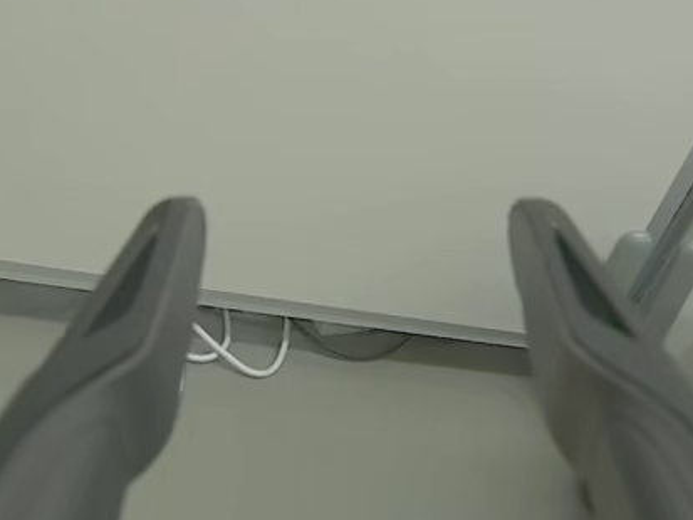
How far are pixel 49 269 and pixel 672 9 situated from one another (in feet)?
2.121

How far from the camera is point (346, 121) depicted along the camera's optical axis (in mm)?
756

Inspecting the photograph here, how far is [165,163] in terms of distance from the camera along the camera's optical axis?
0.757 meters

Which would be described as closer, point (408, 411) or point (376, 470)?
point (376, 470)

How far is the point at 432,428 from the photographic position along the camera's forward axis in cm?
90.2

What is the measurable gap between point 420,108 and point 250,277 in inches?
9.84

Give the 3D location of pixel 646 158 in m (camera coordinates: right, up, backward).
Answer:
(0.315, 0.106, -0.832)

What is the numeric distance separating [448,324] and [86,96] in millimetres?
462

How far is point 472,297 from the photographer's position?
0.912 m

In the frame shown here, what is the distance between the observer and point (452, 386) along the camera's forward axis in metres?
0.972

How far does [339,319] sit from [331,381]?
71mm

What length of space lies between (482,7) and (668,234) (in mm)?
369

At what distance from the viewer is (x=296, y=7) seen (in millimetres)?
683

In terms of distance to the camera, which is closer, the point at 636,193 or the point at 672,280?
the point at 636,193

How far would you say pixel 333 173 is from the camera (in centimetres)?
78.8

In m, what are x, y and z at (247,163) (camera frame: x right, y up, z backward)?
(-0.093, 0.092, -0.769)

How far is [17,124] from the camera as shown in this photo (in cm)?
71.4

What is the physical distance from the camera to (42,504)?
7.1 centimetres

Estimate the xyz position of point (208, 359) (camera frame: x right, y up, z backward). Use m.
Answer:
(-0.143, -0.103, -0.884)

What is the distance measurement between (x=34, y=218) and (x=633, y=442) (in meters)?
0.771
